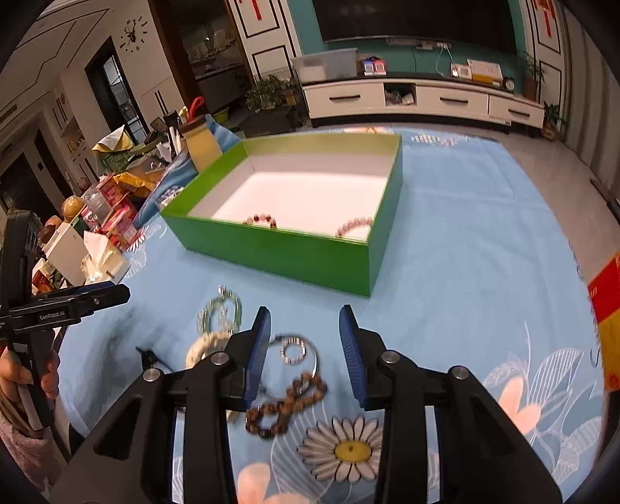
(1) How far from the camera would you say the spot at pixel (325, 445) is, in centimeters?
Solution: 13.2cm.
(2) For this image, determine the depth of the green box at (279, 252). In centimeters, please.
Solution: 21.3cm.
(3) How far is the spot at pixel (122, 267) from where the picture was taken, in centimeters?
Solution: 31.8cm.
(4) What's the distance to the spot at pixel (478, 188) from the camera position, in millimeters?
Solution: 274mm.
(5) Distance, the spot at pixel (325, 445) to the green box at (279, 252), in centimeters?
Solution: 16.7cm.
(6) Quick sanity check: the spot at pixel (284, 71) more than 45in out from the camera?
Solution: Yes.
